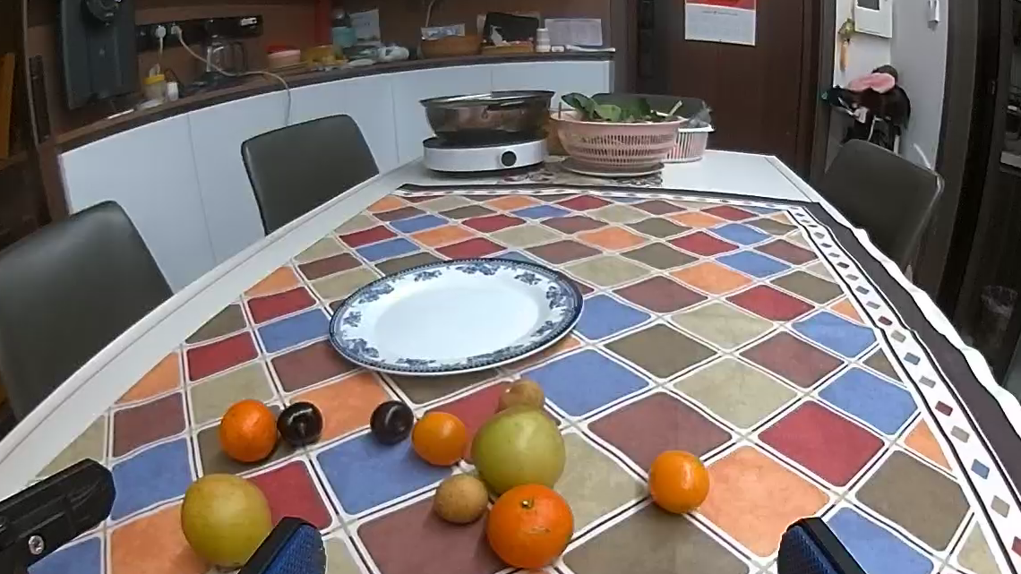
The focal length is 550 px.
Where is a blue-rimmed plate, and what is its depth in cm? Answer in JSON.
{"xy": [476, 312], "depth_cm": 48.0}
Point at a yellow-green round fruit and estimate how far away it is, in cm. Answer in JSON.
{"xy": [222, 509], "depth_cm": 22.4}
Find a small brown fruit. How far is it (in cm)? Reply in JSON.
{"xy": [461, 498], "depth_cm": 26.6}
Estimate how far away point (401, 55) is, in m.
2.066
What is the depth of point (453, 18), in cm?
208.2
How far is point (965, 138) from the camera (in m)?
1.430
